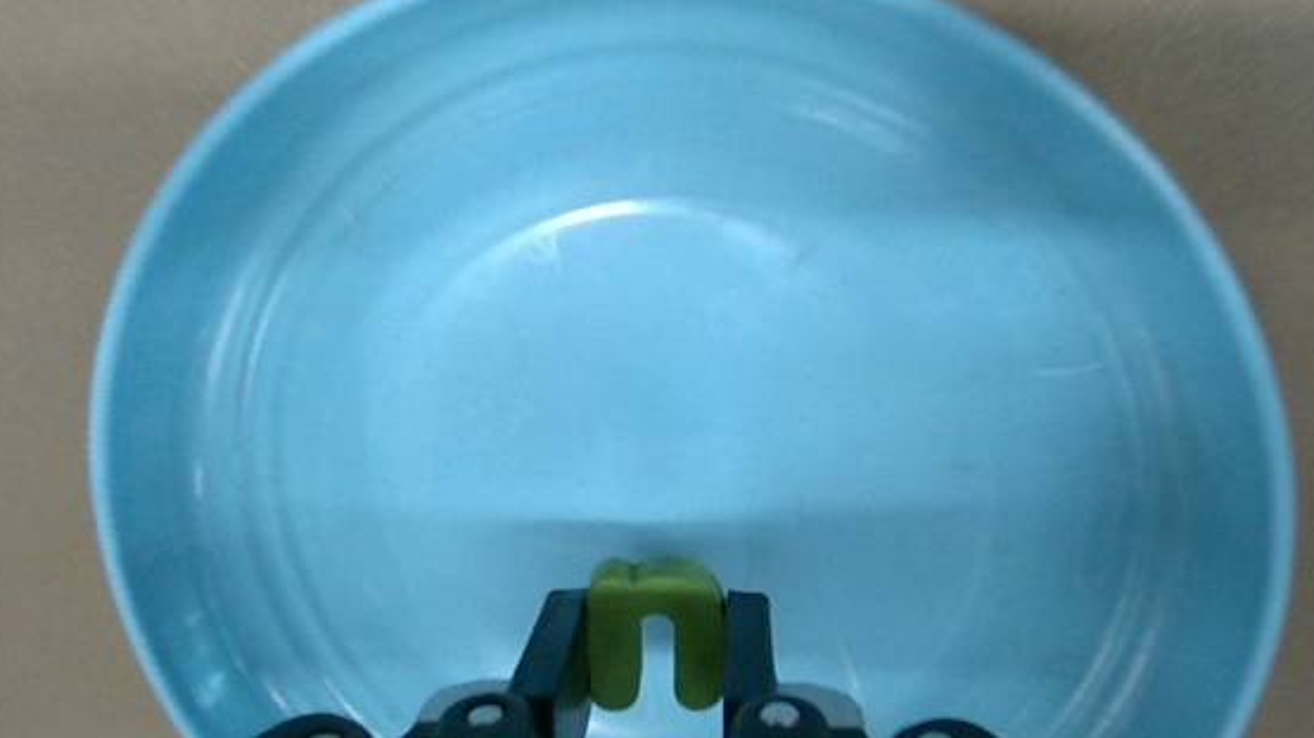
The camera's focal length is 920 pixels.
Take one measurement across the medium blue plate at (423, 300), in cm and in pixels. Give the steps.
True size ≈ 18.3 cm
Opposite edges: (106, 317), (1284, 423)
Apparent size = √((1284 − 106)² + (423 − 317)²) = 1183 px
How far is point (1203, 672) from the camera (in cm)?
15.2
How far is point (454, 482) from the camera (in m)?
0.177
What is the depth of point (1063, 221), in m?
0.143
